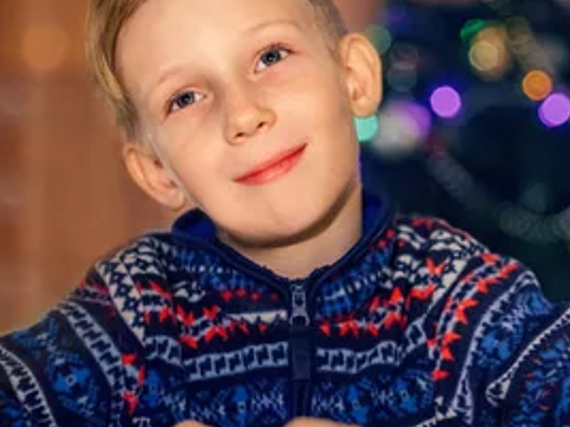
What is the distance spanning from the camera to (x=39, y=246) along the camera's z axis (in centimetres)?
343

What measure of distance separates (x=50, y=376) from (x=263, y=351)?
8.9 inches

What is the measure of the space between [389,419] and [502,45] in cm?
152

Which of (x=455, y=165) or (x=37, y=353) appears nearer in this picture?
(x=37, y=353)

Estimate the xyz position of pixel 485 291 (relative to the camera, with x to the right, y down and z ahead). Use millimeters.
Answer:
(206, 80, 1225)

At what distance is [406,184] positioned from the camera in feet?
8.56

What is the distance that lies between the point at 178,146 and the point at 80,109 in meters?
2.20

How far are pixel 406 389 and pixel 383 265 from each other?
14cm

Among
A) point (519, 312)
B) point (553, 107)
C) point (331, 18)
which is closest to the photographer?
point (519, 312)

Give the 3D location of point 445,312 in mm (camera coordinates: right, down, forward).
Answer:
(166, 103, 1240)

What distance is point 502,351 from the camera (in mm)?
1183

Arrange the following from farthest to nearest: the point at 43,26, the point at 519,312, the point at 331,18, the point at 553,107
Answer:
1. the point at 43,26
2. the point at 553,107
3. the point at 331,18
4. the point at 519,312

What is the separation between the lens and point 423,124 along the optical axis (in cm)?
258

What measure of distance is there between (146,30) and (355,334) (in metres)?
0.39

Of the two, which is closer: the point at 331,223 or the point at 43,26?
the point at 331,223

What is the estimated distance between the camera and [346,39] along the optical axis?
1422 mm

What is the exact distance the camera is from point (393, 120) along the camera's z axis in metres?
2.59

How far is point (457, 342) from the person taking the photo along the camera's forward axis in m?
1.21

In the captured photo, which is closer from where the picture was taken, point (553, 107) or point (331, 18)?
point (331, 18)

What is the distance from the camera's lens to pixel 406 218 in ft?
4.59

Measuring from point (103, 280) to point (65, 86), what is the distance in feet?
7.14

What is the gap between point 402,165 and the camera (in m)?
2.60

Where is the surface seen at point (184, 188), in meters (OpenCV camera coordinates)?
(-0.11, -0.03, 1.37)
